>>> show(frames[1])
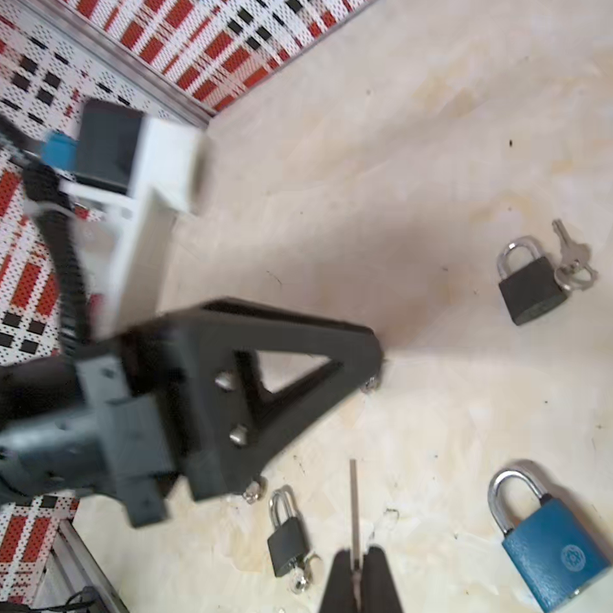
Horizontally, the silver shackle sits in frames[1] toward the right.
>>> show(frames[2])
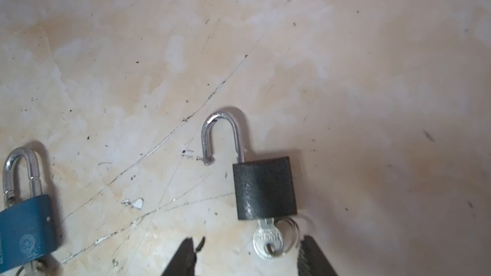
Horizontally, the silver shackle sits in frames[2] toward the left.
